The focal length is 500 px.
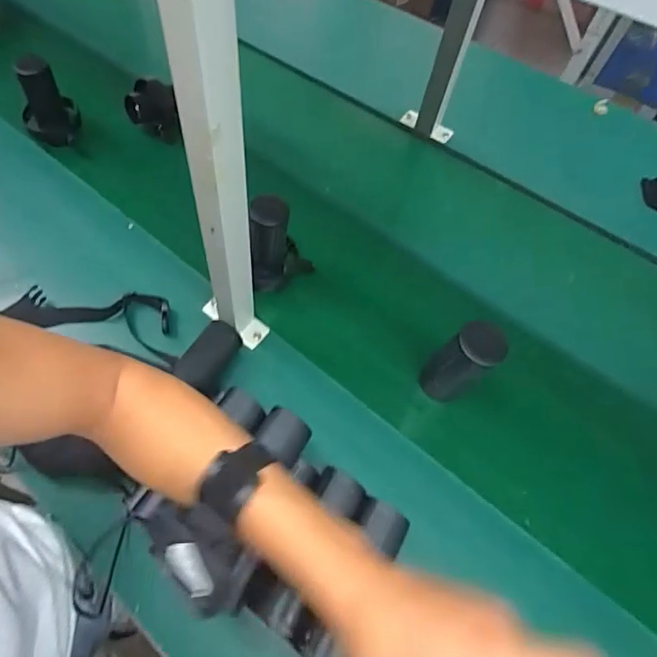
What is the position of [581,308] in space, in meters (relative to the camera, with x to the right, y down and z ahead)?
(0.429, -0.046, 0.909)

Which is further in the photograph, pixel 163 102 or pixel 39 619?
pixel 163 102

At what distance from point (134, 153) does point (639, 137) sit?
945 millimetres

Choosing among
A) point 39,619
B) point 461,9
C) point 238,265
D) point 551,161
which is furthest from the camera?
point 551,161

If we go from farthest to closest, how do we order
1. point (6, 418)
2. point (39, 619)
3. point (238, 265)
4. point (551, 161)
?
1. point (551, 161)
2. point (238, 265)
3. point (39, 619)
4. point (6, 418)

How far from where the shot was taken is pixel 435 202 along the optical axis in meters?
0.969

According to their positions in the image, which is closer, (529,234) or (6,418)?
(6,418)

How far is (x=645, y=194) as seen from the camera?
915mm

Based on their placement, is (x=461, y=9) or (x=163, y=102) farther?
(x=163, y=102)

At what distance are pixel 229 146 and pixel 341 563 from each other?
1.036 ft

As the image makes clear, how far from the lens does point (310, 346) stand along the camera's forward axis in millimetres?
732

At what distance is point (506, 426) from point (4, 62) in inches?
48.21

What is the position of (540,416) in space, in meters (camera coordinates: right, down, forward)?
(0.290, 0.112, 0.760)

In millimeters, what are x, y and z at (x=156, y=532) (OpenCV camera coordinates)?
(-116, 131, 346)

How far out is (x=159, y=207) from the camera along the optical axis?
2.639ft

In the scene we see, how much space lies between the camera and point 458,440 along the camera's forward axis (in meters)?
0.741

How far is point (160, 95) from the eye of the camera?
828mm

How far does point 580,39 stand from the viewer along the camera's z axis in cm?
140.9

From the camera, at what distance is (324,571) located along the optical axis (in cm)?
31.6

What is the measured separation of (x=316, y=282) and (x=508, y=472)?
379mm

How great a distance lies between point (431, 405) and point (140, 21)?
1.238m

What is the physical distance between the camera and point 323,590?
0.312 m

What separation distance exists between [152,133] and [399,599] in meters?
0.830
